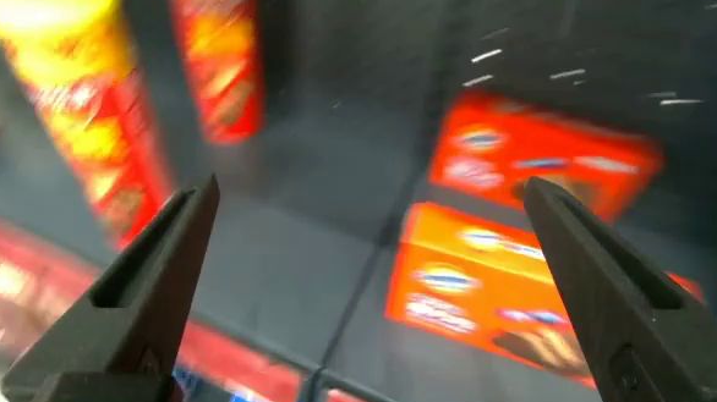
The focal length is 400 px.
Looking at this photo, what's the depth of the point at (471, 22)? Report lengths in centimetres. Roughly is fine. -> 39cm.
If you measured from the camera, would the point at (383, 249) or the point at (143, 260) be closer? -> That's the point at (143, 260).
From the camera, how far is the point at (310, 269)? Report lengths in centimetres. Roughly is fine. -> About 36cm.
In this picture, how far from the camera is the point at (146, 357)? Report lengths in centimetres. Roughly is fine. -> Maybe 7cm.
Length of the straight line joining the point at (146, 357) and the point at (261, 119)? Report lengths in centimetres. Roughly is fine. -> Roughly 45cm.
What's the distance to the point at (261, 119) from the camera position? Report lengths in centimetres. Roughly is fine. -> I'd estimate 50cm.
